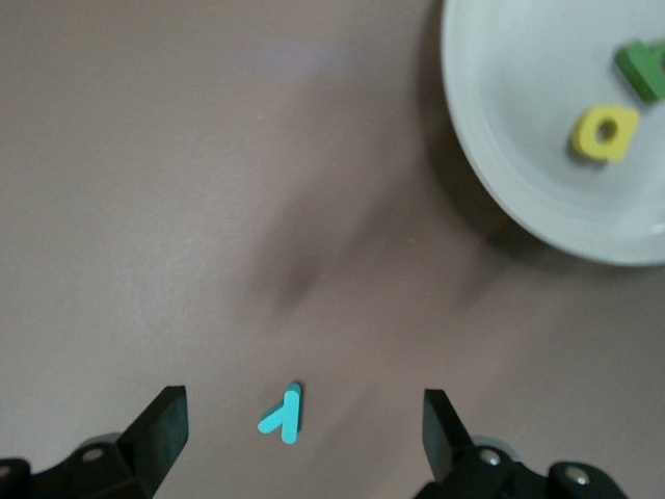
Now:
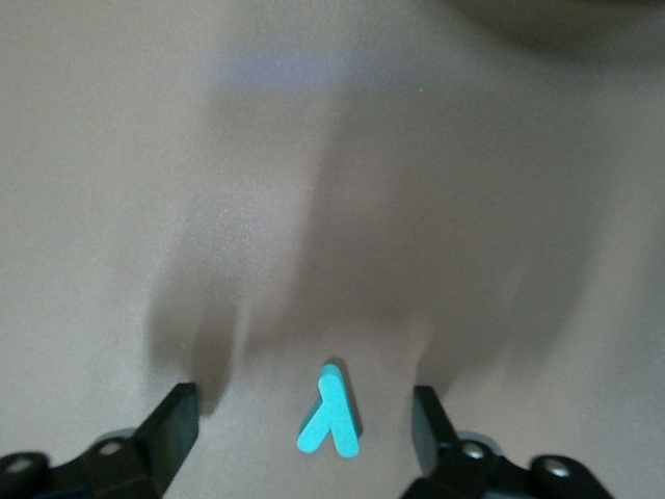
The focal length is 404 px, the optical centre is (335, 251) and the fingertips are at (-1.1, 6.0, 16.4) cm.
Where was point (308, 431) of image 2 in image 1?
[267, 420]
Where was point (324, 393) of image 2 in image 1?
[286, 400]
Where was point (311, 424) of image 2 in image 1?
[271, 416]
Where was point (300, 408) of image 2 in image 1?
[266, 403]
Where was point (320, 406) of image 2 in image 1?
[281, 408]
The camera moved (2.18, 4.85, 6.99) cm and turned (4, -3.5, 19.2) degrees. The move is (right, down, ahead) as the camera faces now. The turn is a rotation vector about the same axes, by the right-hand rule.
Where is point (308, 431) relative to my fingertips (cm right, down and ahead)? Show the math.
In image 1: (267, 420)
Lens distortion: small
Without the rotation = (267, 420) rotated by (-4, 3.5, -19.2) degrees = (356, 462)
Shift in x = 356 − 308 = 48 px
Pixels from centre = 356 − 335 = 21 px
Depth = (focal length × move right − pixels from centre × move ahead) ÷ shift = (404 × 2.18 − 21 × 6.99) ÷ 48 = (880.72 − 146.79) ÷ 48 = 733.93 ÷ 48 = 15.3 cm
Right of the camera = (x − centre x) × depth ÷ focal length = (308 − 335) × 15.3 ÷ 404 = -1.0 cm
Down from the camera = (y − centre y) × depth ÷ focal length = (431 − 251) × 15.3 ÷ 404 = 6.8 cm
From the fingertips = (right, down, depth) − fingertips = (-1.0, 6.8, 15.3) − (-1.1, 6.0, 16.4) = (0.1, 0.8, -1.1) cm
Between the fingers? yes
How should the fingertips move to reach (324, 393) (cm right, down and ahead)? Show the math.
In image 1: (286, 400)
Lens distortion: small
Without the rotation = (286, 400) rotated by (-4, 3.5, -19.2) degrees = (367, 436)
Shift in x = 367 − 324 = 43 px
Pixels from centre = 367 − 335 = 32 px
Depth = (focal length × move right − pixels from centre × move ahead) ÷ shift = (404 × 2.18 − 32 × 6.99) ÷ 43 = (880.72 − 223.68) ÷ 43 = 657.04 ÷ 43 = 15.3 cm
Right of the camera = (x − centre x) × depth ÷ focal length = (324 − 335) × 15.3 ÷ 404 = -0.4 cm
Down from the camera = (y − centre y) × depth ÷ focal length = (393 − 251) × 15.3 ÷ 404 = 5.4 cm
From the fingertips = (right, down, depth) − fingertips = (-0.4, 5.4, 15.3) − (-1.1, 6.0, 16.4) = (0.7, -0.6, -1.1) cm
Between the fingers? yes
